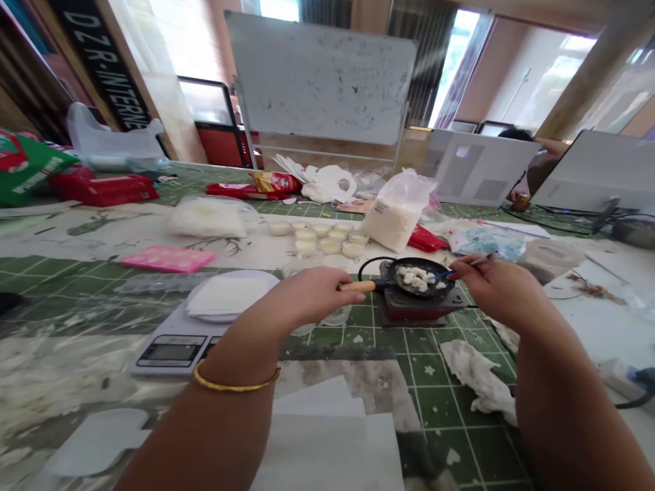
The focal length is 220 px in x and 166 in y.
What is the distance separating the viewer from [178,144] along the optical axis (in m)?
2.547

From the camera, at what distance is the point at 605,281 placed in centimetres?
43.2

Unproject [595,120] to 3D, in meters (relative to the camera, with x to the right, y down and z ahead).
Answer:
(1.940, -1.224, 1.266)

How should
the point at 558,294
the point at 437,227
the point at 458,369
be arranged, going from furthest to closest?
the point at 437,227
the point at 558,294
the point at 458,369

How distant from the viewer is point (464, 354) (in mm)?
300

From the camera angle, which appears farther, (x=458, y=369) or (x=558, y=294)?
(x=558, y=294)

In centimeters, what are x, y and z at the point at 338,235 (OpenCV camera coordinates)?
(3.1, -3.5, 57.3)

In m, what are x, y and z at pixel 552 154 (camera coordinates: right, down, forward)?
(1.437, -0.784, 1.175)

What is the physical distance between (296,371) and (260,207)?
24.55 inches

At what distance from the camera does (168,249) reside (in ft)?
1.780

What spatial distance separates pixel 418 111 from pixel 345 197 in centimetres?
197.3

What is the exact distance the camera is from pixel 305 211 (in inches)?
30.20

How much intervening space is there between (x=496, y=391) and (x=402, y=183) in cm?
48.7

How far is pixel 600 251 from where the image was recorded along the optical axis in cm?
57.8

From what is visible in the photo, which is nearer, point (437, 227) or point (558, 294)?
point (558, 294)

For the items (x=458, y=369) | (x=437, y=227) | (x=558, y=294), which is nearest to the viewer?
(x=458, y=369)

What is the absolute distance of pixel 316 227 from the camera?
59.6cm

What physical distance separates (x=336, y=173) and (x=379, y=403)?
944mm

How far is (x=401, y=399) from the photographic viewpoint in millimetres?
258

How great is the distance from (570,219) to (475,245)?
80.4 cm

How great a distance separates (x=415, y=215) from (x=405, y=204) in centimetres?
4.9

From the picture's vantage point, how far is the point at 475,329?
0.338 metres
